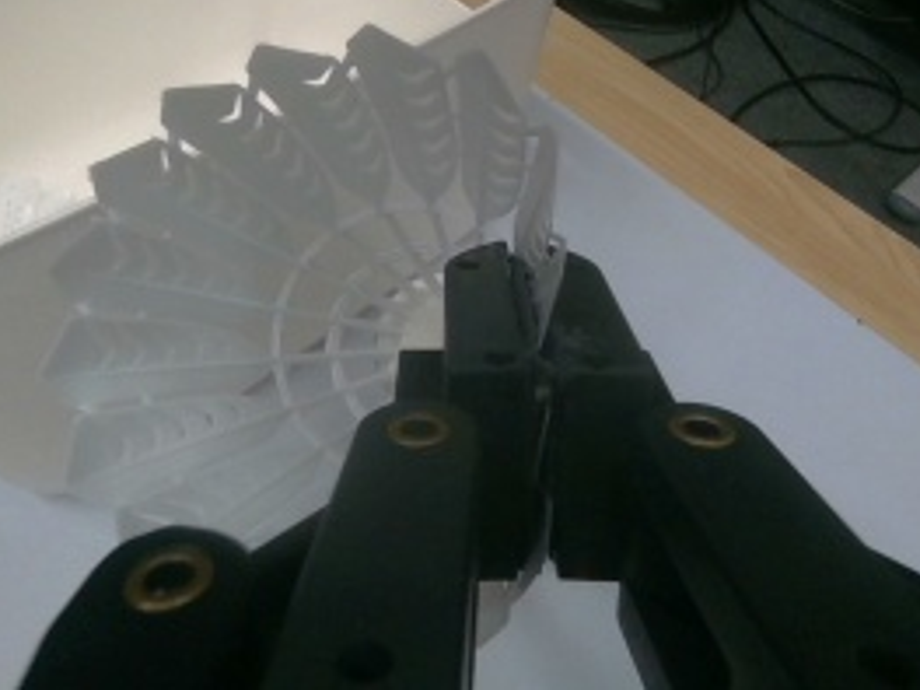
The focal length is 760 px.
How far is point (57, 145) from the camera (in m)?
0.360
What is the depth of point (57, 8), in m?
0.326
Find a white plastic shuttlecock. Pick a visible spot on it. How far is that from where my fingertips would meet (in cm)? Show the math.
Where the fingertips would meet: pixel (499, 313), depth ≈ 11.2 cm
White plastic shuttlecock: pixel (246, 278), depth ≈ 16.0 cm
Forward = object depth − fingertip depth = 16.0 − 11.2 = 4.8 cm
Right of the fingertips ≈ -4.9 cm
Down from the fingertips ≈ -0.5 cm
Straight-line distance = √(forward² + right² + down²) = √(4.8² + (-4.9)² + (-0.5)²) = 6.9 cm
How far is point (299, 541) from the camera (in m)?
0.069
